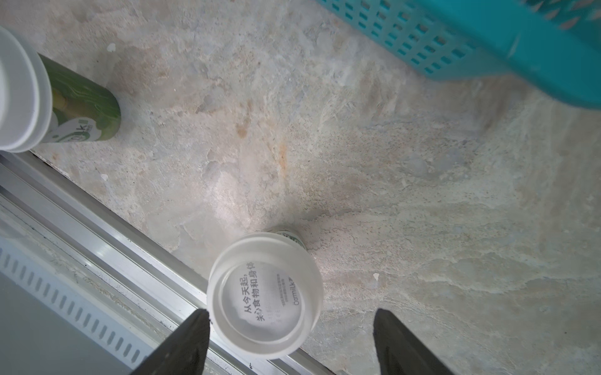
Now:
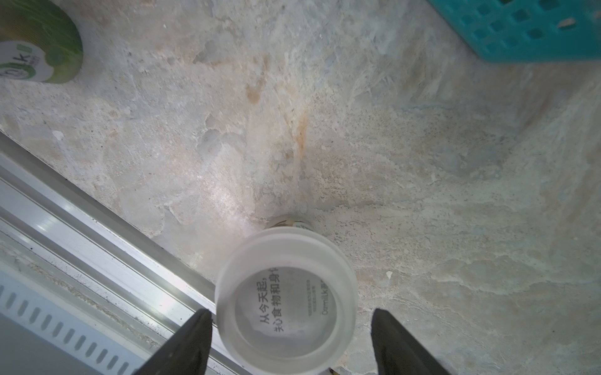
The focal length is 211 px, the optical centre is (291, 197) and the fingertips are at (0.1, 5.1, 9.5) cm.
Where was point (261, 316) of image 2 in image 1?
[245, 307]
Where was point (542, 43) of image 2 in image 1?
[467, 60]
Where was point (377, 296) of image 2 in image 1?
[368, 298]
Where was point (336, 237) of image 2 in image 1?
[322, 243]
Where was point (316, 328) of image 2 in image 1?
[290, 317]
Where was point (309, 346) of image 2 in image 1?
[285, 332]
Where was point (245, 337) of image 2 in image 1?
[229, 322]
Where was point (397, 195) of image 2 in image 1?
[372, 202]
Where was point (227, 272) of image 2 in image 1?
[213, 269]
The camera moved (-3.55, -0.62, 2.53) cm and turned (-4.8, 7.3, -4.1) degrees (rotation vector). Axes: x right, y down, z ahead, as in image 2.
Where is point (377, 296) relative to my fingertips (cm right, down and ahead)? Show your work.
Same point in image 1: (368, 298)
Lens distortion: small
Corrected for the turn = (368, 298) rotated by (4.8, -7.3, 4.1) degrees = (330, 278)
Disparity in x = 330 − 377 = -47 px
Pixels from centre = 330 − 291 = 39 px
Depth = (focal length × move right − pixels from centre × move ahead) ÷ disparity = (211 × (-3.55) − 39 × 2.53) ÷ (-47) = (-749.05 − 98.67) ÷ (-47) = -847.72 ÷ (-47) = 18.0 cm
Right of the camera ≈ 7.4 cm
Down from the camera ≈ 7.9 cm
Offset = (right, down, depth) − fingertips = (7.4, 7.9, 18.0) − (0.1, 5.1, 9.5) = (7.3, 2.8, 8.5) cm
Between the fingers? no
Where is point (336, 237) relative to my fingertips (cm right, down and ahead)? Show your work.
Same point in image 1: (322, 243)
Lens distortion: small
Corrected for the turn = (322, 243) rotated by (4.8, -7.3, 4.1) degrees = (292, 226)
Disparity in x = 292 − 336 = -44 px
Pixels from centre = 292 − 291 = 1 px
Depth = (focal length × move right − pixels from centre × move ahead) ÷ disparity = (211 × (-3.55) − 1 × 2.53) ÷ (-44) = (-749.05 − 2.53) ÷ (-44) = -751.58 ÷ (-44) = 17.1 cm
Right of the camera ≈ 3.6 cm
Down from the camera ≈ 3.0 cm
Offset = (right, down, depth) − fingertips = (3.6, 3.0, 17.1) − (0.1, 5.1, 9.5) = (3.5, -2.1, 7.6) cm
Between the fingers? no
